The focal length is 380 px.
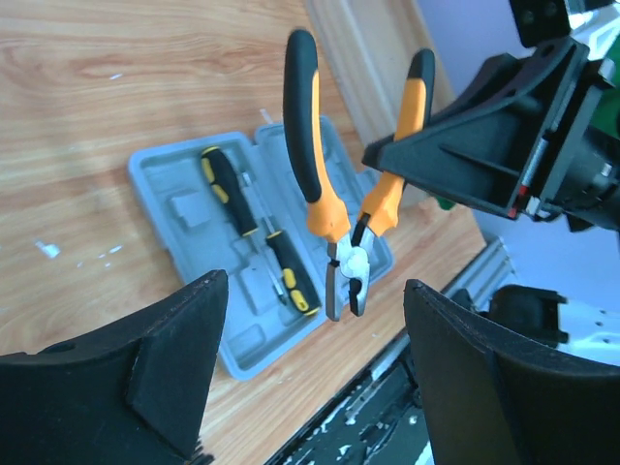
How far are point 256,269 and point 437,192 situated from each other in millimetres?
181

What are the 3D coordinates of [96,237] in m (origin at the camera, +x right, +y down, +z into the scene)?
(-0.163, 0.001, 0.278)

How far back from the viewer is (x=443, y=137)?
0.208 metres

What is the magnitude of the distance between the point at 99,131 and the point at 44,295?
0.134 meters

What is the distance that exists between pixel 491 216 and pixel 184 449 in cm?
75.3

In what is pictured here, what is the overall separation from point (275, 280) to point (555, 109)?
0.248 metres

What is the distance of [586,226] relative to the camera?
28.7cm

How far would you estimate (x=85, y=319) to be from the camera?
0.854 feet

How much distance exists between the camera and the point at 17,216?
25.0 cm

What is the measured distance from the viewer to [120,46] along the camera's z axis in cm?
33.0

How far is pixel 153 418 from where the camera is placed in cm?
8.4

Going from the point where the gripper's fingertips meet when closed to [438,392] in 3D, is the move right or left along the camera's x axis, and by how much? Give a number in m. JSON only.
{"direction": "right", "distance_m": 0.034}

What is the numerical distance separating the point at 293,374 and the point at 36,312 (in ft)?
0.696

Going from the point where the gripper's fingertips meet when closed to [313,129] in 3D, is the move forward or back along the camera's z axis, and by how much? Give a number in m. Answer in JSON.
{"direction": "forward", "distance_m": 0.030}

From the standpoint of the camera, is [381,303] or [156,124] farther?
[381,303]

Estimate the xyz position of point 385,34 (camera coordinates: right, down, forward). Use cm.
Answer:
(11.8, -34.5, 64.2)

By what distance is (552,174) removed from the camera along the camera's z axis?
0.691 ft

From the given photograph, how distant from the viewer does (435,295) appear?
117 millimetres

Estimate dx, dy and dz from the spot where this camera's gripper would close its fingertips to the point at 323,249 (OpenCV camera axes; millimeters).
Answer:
(8, -4, 260)

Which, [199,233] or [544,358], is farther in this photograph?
[199,233]

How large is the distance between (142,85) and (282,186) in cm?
15.9

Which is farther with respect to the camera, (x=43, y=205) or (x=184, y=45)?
(x=184, y=45)

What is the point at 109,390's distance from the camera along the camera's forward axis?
0.217ft

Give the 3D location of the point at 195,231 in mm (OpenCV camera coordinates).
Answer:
(-103, -4, 322)

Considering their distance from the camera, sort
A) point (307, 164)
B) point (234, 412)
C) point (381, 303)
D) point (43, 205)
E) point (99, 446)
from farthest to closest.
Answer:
point (381, 303), point (234, 412), point (43, 205), point (307, 164), point (99, 446)

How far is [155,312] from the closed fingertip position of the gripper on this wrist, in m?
0.066

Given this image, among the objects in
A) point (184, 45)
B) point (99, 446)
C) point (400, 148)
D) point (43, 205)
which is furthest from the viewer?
point (184, 45)
